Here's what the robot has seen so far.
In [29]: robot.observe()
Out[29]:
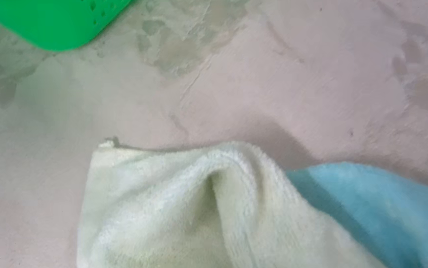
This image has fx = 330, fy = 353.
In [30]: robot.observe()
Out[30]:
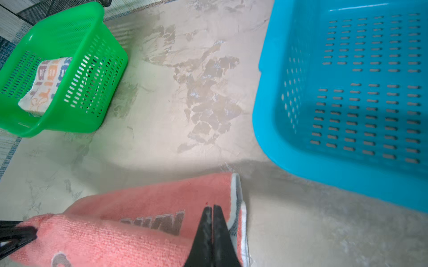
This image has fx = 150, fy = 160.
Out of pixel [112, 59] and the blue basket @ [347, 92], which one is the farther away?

pixel [112, 59]

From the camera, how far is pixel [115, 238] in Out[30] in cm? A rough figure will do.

roughly 14 centimeters

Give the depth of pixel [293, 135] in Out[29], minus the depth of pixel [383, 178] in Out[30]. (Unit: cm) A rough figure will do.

12 centimeters

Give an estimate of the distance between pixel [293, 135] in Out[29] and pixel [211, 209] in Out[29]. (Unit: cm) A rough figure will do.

roughly 7 centimeters

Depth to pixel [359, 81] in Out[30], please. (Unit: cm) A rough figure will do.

roughly 17 centimeters

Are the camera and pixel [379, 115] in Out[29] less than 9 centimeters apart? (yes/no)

no

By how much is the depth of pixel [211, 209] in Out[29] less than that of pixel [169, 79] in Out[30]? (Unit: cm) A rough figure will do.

14 centimeters

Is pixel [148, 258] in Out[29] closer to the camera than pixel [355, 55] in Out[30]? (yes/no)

yes

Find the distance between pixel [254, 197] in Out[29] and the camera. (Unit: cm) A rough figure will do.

roughly 14 centimeters

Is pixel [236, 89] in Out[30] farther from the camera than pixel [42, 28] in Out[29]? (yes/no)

yes

